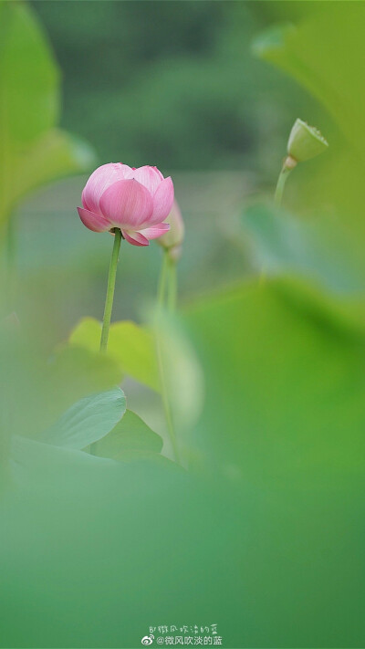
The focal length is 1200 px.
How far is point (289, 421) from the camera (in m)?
1.303
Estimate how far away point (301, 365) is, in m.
1.298
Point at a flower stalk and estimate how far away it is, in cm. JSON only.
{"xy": [110, 289], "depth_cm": 201.9}
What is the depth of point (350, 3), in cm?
148.6
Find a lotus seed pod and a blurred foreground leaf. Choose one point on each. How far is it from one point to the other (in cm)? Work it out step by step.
Lotus seed pod: pixel (305, 142), depth ≈ 190.4 cm
Blurred foreground leaf: pixel (87, 420), depth ≈ 193.8 cm
Gap across the image ≈ 56.3 cm
Depth gap = 193.8 - 190.4 = 3.4 cm
Straight-line distance = √(gap across the image² + depth gap²) = √(56.3² + 3.4²) = 56.4 cm
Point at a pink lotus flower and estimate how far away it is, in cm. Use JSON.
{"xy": [128, 202], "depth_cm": 193.4}
